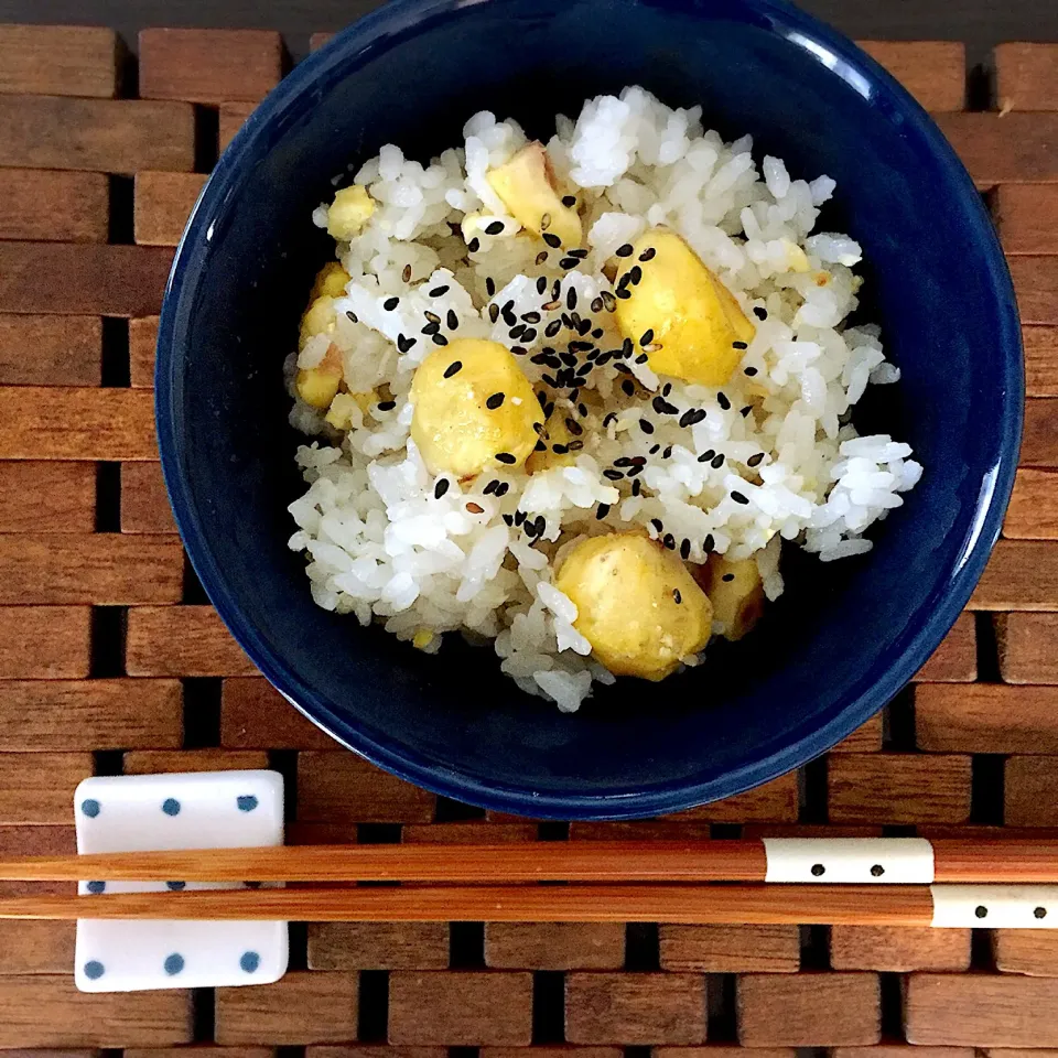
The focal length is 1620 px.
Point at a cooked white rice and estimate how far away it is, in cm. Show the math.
Location: (682, 493)
Edges: (290, 541), (859, 250)
Apparent size = sqrt((859 - 290)^2 + (541 - 250)^2) = 639 px
Real size ≈ 10.4 cm
Depth = focal length * real size / apparent size = 1620 * 10.4 / 639 = 26.4 cm
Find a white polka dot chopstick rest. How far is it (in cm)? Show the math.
Location: (166, 831)
Edges: (166, 988), (186, 774)
Apparent size = sqrt((186 - 166)^2 + (988 - 774)^2) = 215 px
Real size ≈ 3.8 cm
Depth = focal length * real size / apparent size = 1620 * 3.8 / 215 = 28.6 cm
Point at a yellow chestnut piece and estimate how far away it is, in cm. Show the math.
Location: (635, 604)
Edges: (575, 546), (689, 655)
Apparent size = sqrt((689 - 575)^2 + (655 - 546)^2) = 158 px
Real size ≈ 2.5 cm
Depth = focal length * real size / apparent size = 1620 * 2.5 / 158 = 25.6 cm
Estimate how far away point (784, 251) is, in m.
0.261
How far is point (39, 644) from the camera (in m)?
0.292
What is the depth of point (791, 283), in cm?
26.5
